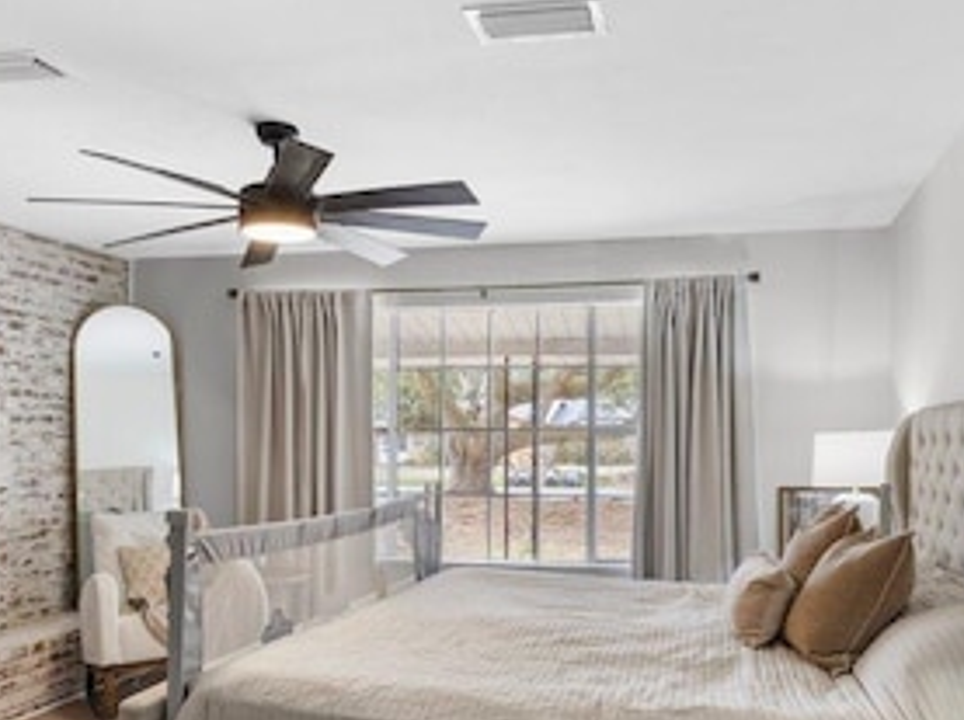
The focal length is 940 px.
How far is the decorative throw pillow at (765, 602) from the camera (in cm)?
258.6
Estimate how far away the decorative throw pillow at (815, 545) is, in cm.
275.8
